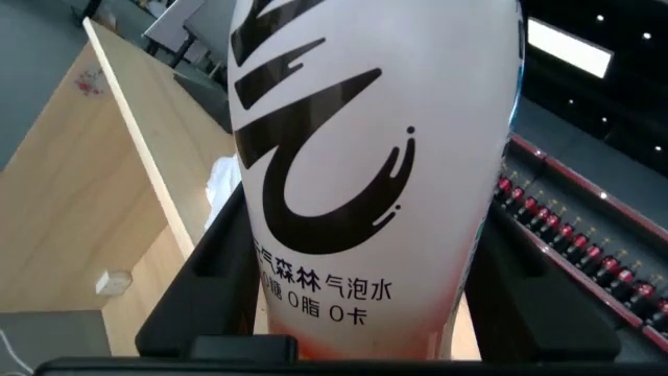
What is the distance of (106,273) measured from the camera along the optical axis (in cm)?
130.3
